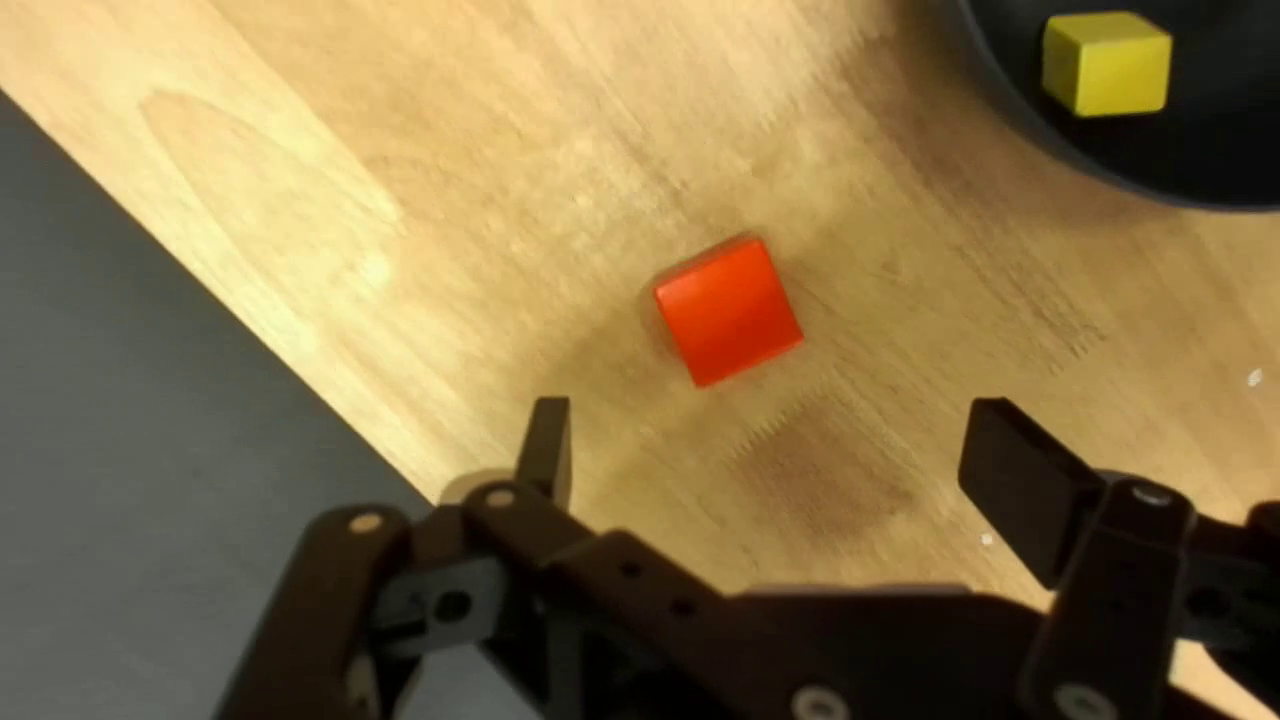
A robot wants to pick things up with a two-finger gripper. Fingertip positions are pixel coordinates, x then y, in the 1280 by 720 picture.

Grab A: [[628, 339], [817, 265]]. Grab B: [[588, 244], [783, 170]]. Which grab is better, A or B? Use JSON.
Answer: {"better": "A", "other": "misses"}

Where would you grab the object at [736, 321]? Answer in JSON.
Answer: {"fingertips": [[642, 340], [803, 266]]}

